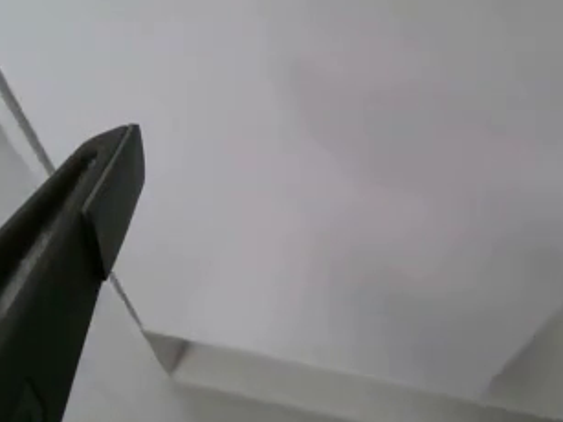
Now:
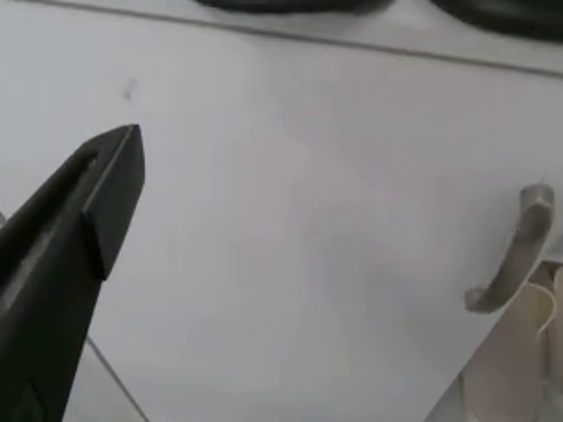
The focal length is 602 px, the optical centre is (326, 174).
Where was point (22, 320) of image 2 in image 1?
on the gripper
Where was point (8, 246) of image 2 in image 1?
on the gripper
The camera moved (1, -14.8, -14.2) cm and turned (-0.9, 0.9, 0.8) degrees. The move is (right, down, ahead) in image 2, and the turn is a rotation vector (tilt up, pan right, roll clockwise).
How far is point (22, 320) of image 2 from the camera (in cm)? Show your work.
In image 1: it moves with the camera, so can't triangulate
Estimated depth ≈ 7.5 cm
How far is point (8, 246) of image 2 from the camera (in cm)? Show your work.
In image 1: it moves with the camera, so can't triangulate
Estimated depth ≈ 8.5 cm
